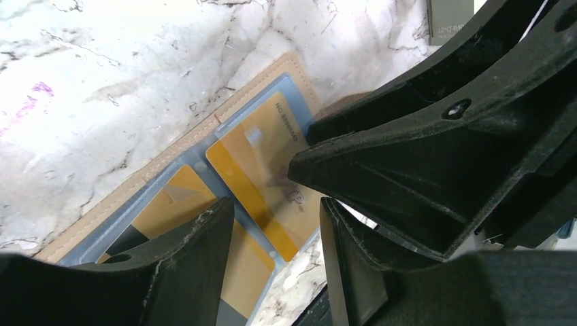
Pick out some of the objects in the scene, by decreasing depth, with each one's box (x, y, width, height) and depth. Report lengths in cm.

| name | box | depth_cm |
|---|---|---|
| orange and beige card | [131, 166, 144, 153] | 16.1 |
| orange and beige card | [206, 92, 114, 169] | 15.3 |

